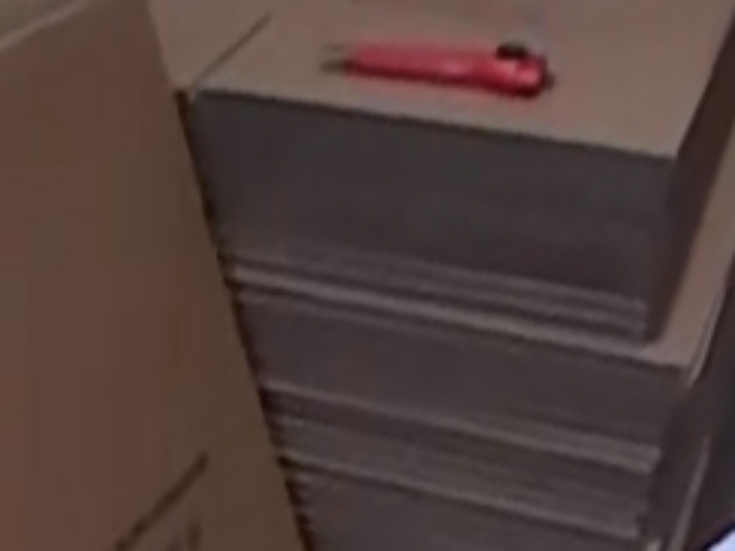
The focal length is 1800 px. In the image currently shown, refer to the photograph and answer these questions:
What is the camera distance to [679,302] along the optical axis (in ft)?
3.61

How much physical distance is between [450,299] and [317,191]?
12.6 centimetres

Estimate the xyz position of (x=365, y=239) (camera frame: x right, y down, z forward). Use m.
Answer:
(-0.001, -0.024, 1.177)

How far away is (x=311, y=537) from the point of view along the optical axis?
3.872 feet

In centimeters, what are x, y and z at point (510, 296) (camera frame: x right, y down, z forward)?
(9.6, 1.4, 122.7)

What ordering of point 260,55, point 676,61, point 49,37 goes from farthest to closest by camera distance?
1. point 676,61
2. point 260,55
3. point 49,37

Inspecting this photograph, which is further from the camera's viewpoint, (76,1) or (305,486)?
(305,486)

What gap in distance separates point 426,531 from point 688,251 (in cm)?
25.0

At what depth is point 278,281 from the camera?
1.14 meters

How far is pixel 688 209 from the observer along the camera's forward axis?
1.18 m

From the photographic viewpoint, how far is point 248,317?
113.0 cm

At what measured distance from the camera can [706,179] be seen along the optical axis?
1.19 meters

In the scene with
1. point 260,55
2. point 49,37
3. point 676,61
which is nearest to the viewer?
point 49,37

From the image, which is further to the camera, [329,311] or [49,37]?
[329,311]

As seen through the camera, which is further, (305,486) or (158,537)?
(305,486)

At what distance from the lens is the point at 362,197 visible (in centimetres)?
116.3

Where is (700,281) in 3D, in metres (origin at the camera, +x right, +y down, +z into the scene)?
(0.205, 0.004, 1.139)

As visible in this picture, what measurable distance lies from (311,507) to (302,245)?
17.3 centimetres

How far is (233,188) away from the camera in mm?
1105

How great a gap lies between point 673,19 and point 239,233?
0.34m

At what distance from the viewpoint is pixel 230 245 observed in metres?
1.11

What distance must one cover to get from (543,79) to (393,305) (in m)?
0.18

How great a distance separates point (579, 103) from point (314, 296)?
0.21 metres
